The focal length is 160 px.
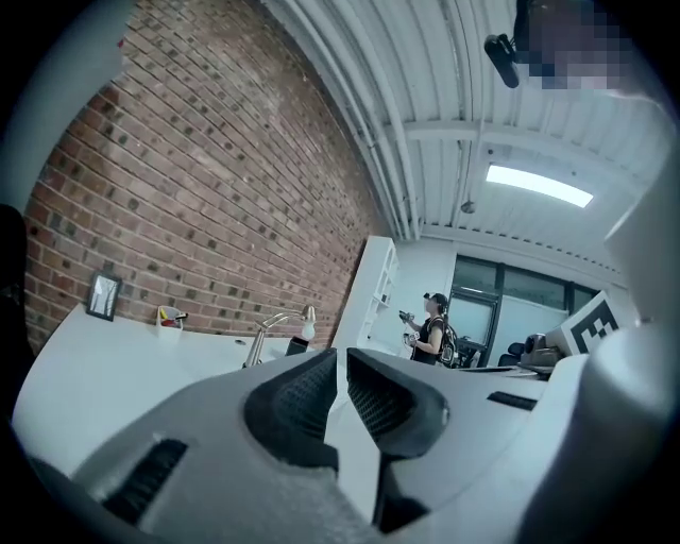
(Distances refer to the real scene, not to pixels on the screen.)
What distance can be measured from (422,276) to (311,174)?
2.33m

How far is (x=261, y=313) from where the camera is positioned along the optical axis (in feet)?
2.89

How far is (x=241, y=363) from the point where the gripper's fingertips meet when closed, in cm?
65.5

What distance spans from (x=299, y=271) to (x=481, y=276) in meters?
3.13

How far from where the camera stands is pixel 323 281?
133.9cm

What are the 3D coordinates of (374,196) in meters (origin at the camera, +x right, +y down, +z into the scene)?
(0.422, -0.926, 1.841)

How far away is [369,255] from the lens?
1.70m

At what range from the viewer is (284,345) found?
2.924ft

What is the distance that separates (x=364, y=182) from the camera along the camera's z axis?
5.196 ft

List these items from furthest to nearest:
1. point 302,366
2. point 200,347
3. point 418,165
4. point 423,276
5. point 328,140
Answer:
1. point 423,276
2. point 418,165
3. point 328,140
4. point 200,347
5. point 302,366

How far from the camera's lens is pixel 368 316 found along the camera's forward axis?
5.158ft

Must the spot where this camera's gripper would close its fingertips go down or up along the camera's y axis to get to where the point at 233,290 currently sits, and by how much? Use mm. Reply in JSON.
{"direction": "down", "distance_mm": 42}

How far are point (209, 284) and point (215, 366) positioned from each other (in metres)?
0.36

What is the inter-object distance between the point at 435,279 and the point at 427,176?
1.59m

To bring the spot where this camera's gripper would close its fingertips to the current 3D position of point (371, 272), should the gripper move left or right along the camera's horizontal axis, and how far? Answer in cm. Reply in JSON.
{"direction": "right", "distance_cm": 31.3}

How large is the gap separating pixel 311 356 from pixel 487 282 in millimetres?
3467

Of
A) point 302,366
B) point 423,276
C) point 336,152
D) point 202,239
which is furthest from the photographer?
point 423,276

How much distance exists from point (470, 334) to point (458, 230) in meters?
1.82

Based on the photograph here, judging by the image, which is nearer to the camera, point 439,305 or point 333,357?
point 333,357

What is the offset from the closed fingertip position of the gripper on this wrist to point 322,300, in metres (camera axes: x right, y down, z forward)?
(-0.161, 0.197, 1.269)

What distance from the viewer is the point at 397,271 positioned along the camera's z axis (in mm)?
2340

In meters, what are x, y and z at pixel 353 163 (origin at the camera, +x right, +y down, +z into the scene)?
(0.123, -1.013, 1.332)

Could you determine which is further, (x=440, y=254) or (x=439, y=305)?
(x=440, y=254)

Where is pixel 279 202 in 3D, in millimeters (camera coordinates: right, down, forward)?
(-338, -389, 834)

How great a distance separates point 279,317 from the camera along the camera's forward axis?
1.472 feet

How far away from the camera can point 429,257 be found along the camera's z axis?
257.6 cm

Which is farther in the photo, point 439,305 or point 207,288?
point 439,305
